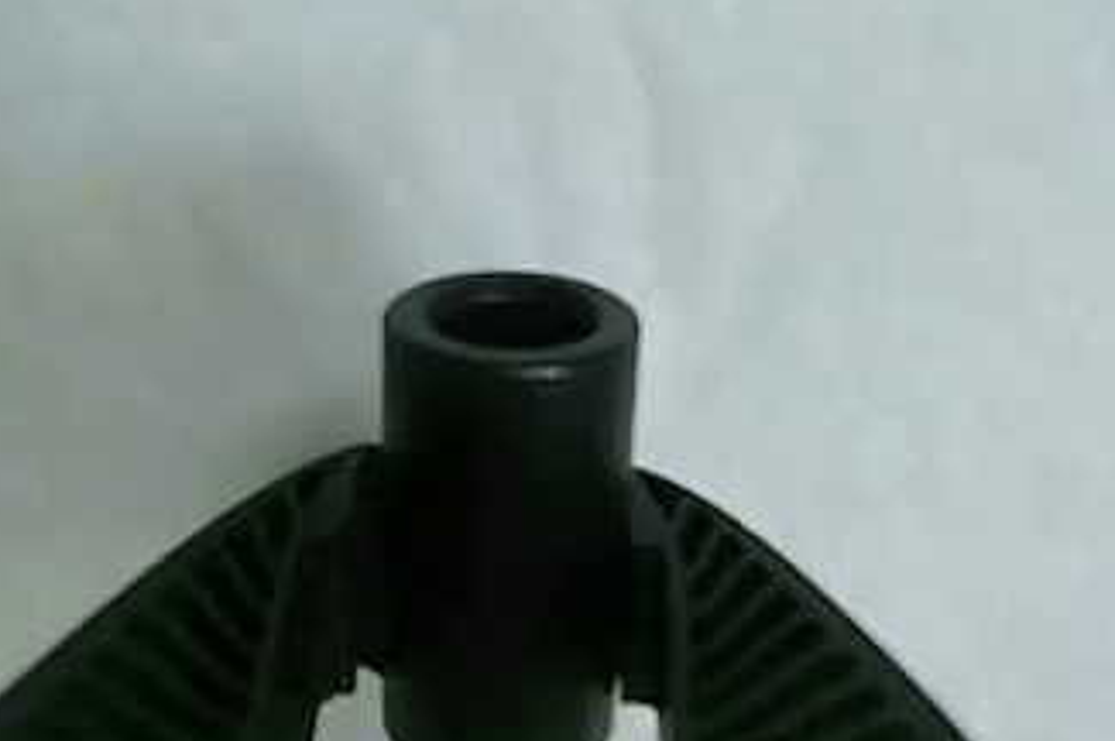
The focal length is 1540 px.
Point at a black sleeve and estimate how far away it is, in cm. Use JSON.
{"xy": [512, 457], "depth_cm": 12.1}
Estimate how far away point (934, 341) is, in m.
0.15
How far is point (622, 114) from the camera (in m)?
0.15
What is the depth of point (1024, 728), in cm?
15.8
